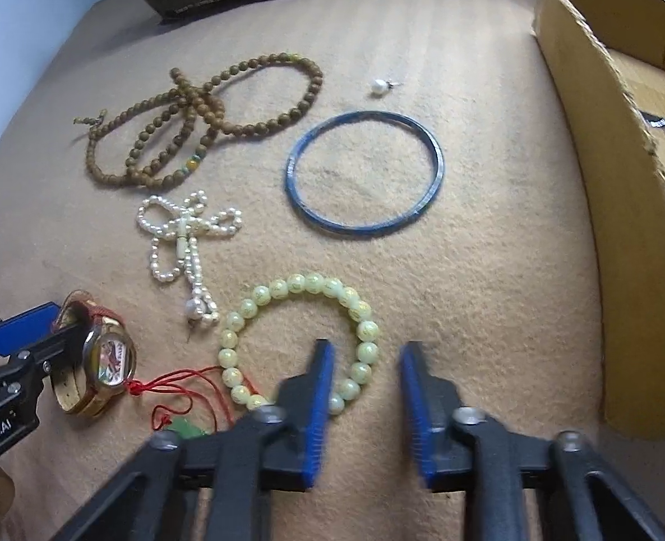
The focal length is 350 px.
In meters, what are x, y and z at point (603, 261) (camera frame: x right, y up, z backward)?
(0.109, 0.003, -0.109)

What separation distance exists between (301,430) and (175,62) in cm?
28.2

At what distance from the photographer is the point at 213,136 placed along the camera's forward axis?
6.98 inches

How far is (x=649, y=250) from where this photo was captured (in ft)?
0.23

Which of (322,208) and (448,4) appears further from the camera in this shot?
(448,4)

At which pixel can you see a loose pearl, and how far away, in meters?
(379, 87), 0.163 meters

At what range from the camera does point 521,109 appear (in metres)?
0.15

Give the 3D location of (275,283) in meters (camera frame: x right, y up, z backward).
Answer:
(-0.023, -0.005, -0.137)

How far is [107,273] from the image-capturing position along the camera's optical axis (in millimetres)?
161

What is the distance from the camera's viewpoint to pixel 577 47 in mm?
98

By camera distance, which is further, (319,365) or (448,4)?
(448,4)

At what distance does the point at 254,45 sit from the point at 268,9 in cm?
6.1

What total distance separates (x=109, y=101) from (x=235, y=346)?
253 mm

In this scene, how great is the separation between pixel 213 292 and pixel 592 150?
17.6cm

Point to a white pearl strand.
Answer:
(186, 229)

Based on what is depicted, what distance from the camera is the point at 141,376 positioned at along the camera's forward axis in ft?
0.45

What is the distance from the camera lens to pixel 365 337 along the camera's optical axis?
0.12 meters

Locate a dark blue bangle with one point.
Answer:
(365, 173)

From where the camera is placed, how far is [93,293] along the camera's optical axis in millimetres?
159

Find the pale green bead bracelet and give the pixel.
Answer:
(304, 288)

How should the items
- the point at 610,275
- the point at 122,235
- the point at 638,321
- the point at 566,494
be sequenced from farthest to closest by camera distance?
the point at 122,235 → the point at 610,275 → the point at 638,321 → the point at 566,494
